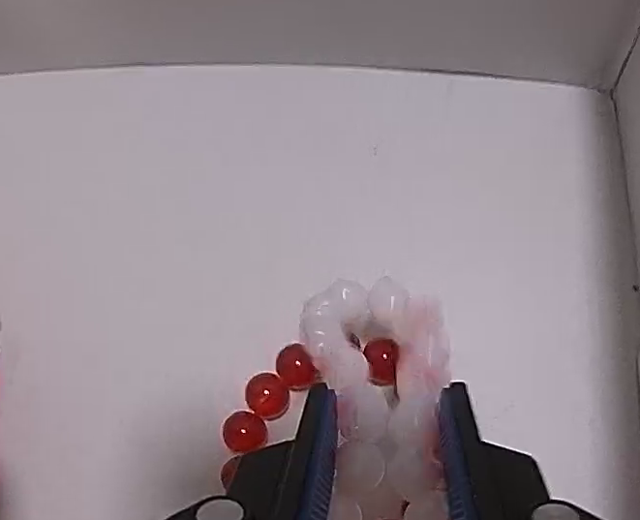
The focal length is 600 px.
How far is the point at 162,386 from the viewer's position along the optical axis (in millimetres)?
193

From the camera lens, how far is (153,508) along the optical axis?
177 mm

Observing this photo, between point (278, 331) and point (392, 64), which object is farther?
point (392, 64)

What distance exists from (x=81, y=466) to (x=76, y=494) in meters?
0.010

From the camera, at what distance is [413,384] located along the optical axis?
0.384ft

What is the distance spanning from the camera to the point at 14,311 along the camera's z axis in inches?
8.31

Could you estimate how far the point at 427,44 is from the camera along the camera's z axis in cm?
22.0

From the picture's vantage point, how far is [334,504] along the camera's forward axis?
0.365 feet

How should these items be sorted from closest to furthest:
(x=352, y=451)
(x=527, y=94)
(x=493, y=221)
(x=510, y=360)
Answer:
(x=352, y=451)
(x=510, y=360)
(x=493, y=221)
(x=527, y=94)

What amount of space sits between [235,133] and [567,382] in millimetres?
153

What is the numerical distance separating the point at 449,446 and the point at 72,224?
17.9cm

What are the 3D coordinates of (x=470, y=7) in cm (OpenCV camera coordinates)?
(5.3, -9.2, 19.9)

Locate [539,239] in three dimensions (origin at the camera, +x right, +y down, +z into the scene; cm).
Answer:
(7.7, -0.7, 20.0)

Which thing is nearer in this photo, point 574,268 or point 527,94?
point 574,268

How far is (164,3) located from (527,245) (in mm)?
167

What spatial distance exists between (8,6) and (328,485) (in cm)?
23.6

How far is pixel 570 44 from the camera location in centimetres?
20.4

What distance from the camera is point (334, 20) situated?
216mm

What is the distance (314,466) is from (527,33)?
0.181 metres

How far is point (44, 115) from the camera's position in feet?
0.814

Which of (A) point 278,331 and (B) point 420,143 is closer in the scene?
(A) point 278,331

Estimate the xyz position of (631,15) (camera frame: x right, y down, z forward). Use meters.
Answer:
(0.112, -0.090, 0.183)

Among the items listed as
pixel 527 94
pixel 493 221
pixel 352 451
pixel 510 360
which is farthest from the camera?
pixel 527 94
